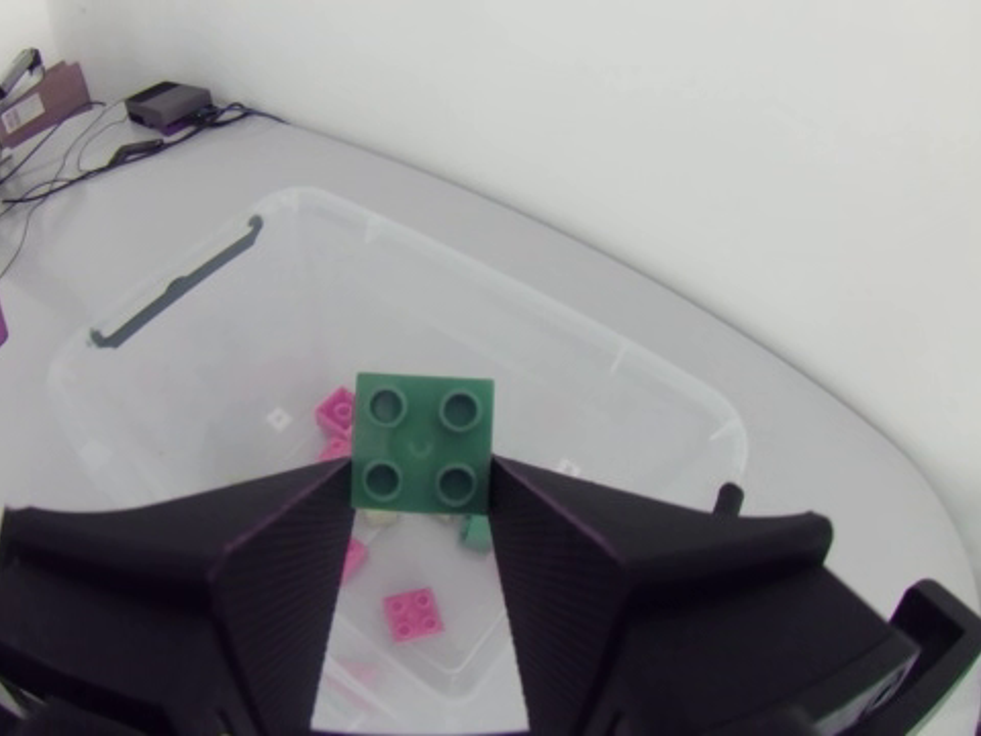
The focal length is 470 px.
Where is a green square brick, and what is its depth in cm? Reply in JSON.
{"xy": [419, 452], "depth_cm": 9.9}
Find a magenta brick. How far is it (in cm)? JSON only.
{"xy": [411, 606], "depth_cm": 25.4}
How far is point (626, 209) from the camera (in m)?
0.462
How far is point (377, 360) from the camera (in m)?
0.302
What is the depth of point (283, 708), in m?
0.052
